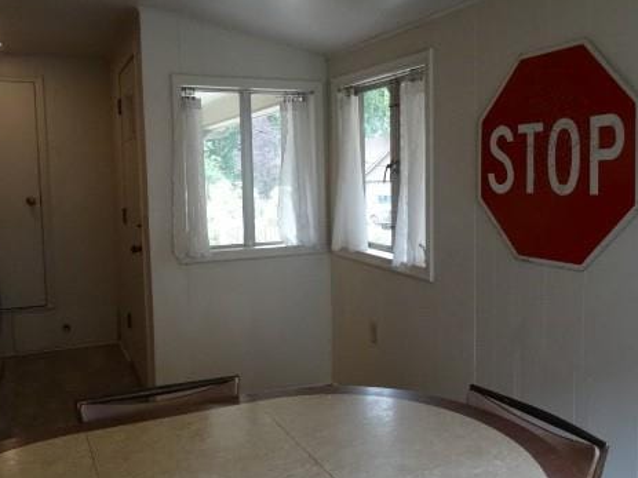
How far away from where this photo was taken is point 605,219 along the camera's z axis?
2100 millimetres

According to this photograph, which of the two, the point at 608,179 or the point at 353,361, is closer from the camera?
the point at 608,179

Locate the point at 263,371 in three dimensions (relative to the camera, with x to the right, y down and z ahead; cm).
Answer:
(-34, 82, 410)

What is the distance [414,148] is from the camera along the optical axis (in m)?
3.16

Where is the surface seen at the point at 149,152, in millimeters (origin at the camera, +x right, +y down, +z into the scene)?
(-937, -481, 3645)

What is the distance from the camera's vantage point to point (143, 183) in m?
3.72

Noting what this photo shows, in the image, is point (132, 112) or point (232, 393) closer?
point (232, 393)

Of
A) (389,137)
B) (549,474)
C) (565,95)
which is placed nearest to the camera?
(549,474)

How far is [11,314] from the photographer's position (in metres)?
5.07

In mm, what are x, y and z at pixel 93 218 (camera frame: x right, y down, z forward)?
(-1781, -164, 5211)

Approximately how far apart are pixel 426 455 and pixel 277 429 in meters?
0.38

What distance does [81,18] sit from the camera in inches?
147

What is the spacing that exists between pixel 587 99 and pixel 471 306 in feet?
3.41

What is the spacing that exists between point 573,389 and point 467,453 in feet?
3.10

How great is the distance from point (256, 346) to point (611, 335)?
93.8 inches

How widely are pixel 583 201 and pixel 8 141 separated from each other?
4250 mm

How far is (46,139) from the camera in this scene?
5.01m

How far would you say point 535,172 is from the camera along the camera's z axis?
2.39 metres

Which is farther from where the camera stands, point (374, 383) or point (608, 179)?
point (374, 383)

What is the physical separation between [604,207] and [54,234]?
13.9ft

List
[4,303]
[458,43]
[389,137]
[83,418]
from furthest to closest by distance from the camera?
[4,303], [389,137], [458,43], [83,418]

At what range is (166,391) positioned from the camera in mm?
1939

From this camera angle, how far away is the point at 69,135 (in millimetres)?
5074
